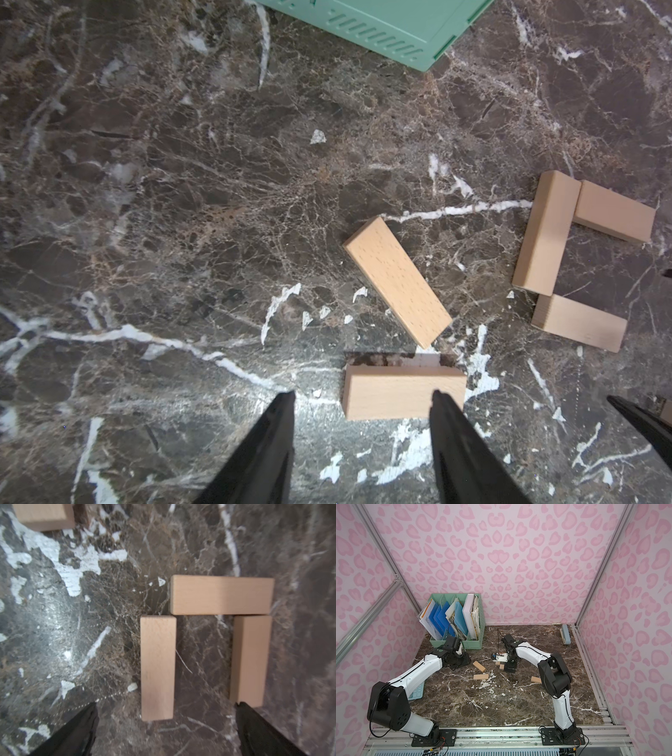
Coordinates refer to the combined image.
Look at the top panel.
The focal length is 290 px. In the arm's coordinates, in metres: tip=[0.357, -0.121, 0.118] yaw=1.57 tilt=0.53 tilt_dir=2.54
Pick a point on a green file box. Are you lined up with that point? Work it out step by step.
Green file box: at (375, 23)
Going straight down, the gripper lands at: (314, 319)
Error right in the picture ≈ 0.032 m
Error up in the picture ≈ 0.169 m
Picture right, in the arm's axes = (cos(yaw), sin(yaw)) = (cos(1.57), sin(1.57)) = (0.001, 1.000)
Picture up, in the arm's axes = (-sin(yaw), cos(yaw)) = (-1.000, 0.001)
Move = error right × picture right + error up × picture up = 0.032 × (0.001, 1.000) + 0.169 × (-1.000, 0.001) = (-0.169, 0.032) m
Goal = tip + move = (0.357, -0.121) + (-0.169, 0.032) = (0.188, -0.089) m
Length of the move = √((-0.169)² + 0.032²) = 0.172 m
Lined up (within 0.02 m)? 0.172 ≥ 0.02, so no
